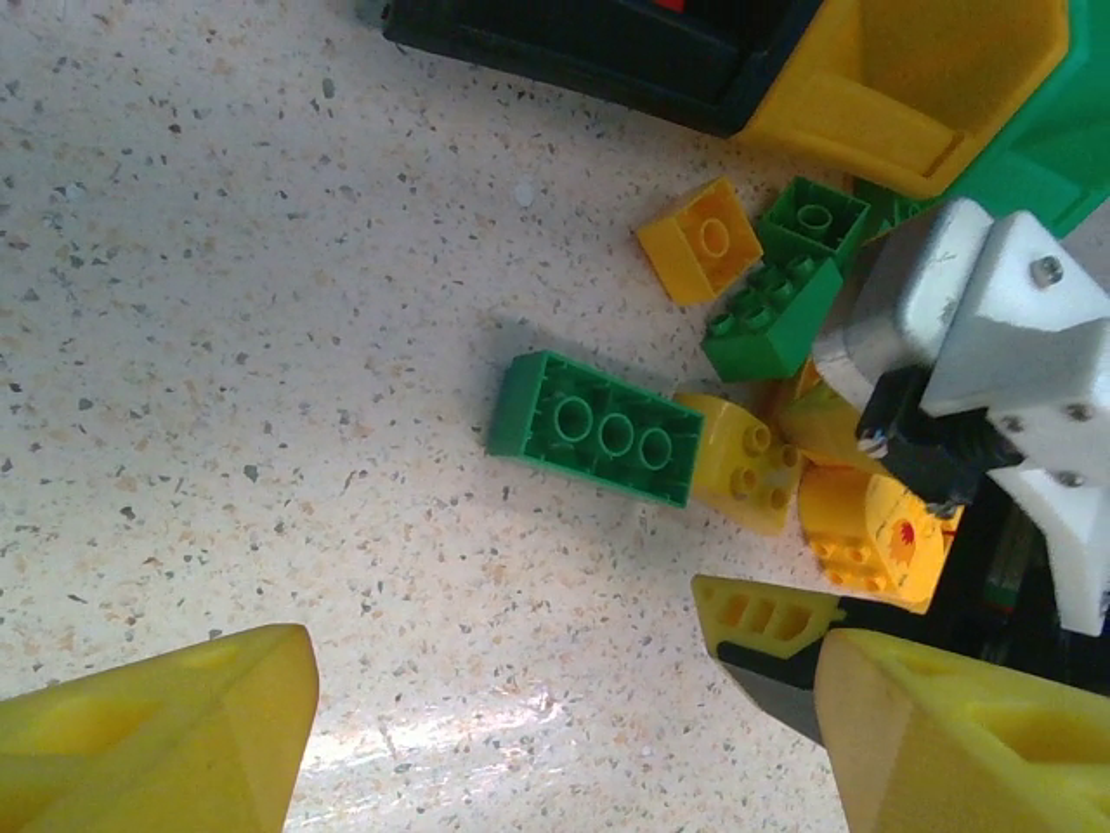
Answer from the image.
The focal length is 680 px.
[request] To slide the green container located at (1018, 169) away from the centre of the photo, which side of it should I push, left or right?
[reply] left
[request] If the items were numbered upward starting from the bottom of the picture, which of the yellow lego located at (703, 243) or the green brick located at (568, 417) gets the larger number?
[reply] the yellow lego
